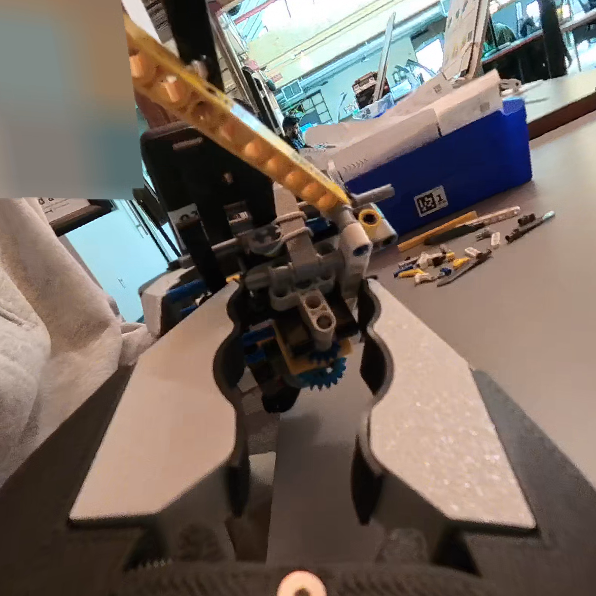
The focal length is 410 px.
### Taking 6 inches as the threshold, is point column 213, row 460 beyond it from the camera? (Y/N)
N.

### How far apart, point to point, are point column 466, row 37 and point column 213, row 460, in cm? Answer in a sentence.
The estimated distance from point column 213, row 460 to point column 466, row 37 is 140.9 centimetres.

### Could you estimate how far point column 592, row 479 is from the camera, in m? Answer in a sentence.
In camera coordinates, point column 592, row 479 has a depth of 0.169 metres.

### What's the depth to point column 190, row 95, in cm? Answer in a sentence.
From the viewpoint of this photo, point column 190, row 95 is 9.2 centimetres away.

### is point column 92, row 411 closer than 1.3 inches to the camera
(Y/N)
N.

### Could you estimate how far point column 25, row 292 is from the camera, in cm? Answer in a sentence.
The depth of point column 25, row 292 is 27.8 centimetres.

